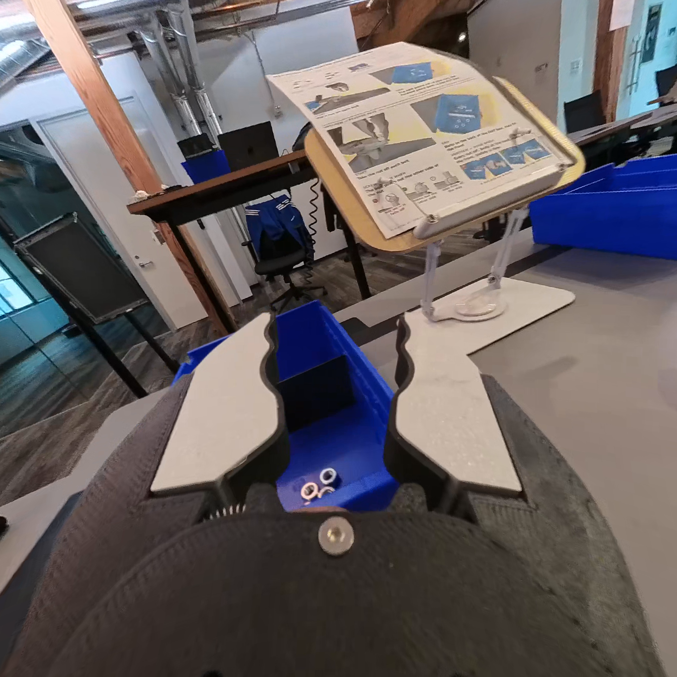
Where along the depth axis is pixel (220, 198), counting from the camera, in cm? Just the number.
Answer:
146.0
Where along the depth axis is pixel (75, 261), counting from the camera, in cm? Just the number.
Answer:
90.9
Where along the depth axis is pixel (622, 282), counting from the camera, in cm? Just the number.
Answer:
40.7
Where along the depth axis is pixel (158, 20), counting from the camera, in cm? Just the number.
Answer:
222.3
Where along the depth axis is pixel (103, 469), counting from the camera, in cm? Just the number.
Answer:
6.3
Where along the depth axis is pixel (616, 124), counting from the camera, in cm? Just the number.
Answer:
207.5
